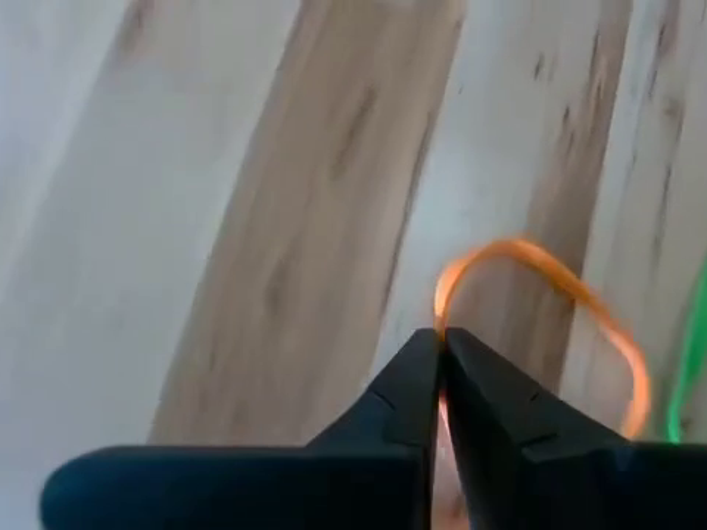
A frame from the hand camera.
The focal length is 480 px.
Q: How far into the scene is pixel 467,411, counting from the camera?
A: About 0.079 m.
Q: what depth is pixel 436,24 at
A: About 0.126 m.
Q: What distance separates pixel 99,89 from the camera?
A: About 0.127 m.
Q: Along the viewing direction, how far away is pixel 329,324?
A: About 0.112 m.
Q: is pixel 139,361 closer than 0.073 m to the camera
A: No.
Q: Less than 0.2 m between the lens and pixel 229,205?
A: Yes.
